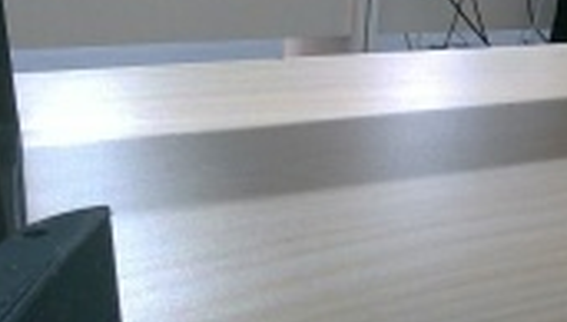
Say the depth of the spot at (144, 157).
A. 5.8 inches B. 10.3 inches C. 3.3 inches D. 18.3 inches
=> B
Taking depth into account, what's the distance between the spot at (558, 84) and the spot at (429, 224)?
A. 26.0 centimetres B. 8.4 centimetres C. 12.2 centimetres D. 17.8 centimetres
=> D
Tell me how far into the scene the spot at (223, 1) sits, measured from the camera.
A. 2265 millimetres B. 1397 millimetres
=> B
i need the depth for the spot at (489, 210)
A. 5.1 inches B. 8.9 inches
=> B
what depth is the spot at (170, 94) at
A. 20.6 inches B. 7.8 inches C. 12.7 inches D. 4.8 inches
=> C
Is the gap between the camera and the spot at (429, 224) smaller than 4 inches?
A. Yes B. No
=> B
